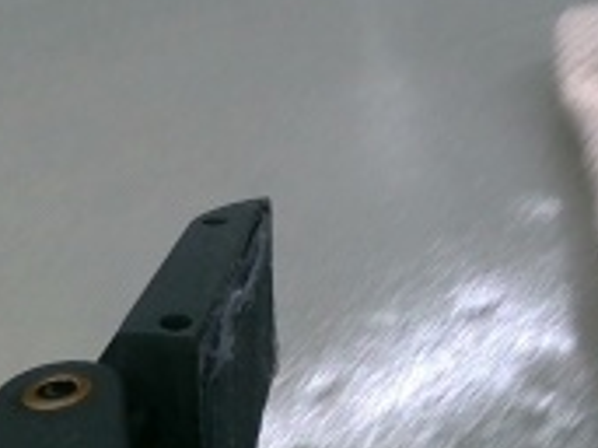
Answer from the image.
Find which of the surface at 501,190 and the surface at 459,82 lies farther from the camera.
the surface at 459,82
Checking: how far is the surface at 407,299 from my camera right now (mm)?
153 mm
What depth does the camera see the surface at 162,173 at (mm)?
186 mm
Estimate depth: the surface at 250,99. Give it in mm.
202 mm
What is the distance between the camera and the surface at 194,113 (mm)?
200 mm
